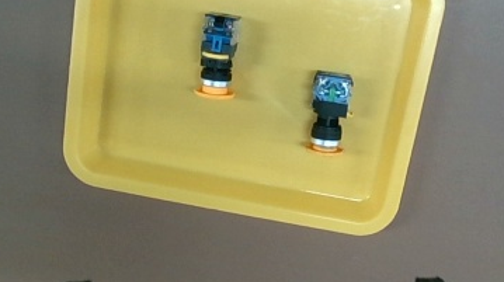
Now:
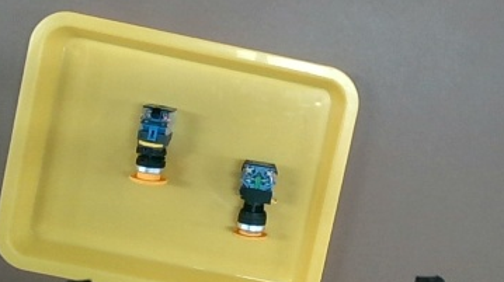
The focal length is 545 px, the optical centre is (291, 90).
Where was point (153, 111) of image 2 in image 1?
[216, 20]
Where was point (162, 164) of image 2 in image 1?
[228, 77]
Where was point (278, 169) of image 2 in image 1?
[354, 79]
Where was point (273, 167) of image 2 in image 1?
[348, 78]
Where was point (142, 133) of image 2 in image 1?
[206, 44]
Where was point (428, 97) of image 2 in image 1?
out of view
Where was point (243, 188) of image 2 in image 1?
[316, 101]
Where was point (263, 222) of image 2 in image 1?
[338, 137]
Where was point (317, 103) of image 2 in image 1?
[397, 5]
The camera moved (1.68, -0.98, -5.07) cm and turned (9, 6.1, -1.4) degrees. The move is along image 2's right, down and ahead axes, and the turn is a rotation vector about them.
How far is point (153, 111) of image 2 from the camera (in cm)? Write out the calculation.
Same point in image 1: (216, 20)
Lens distortion: small
Corrected for the turn = (216, 20) rotated by (-9, -6.1, 1.4) degrees = (157, 103)
Parallax in y = 103 - 111 = -8 px, too small to triangulate
Depth ~ 53.7 cm
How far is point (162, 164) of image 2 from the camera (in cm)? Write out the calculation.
Same point in image 1: (228, 77)
Lens distortion: small
Corrected for the turn = (228, 77) rotated by (-9, -6.1, 1.4) degrees = (167, 161)
Parallax in x = 167 - 162 = 5 px, too small to triangulate
Depth ~ 53.9 cm
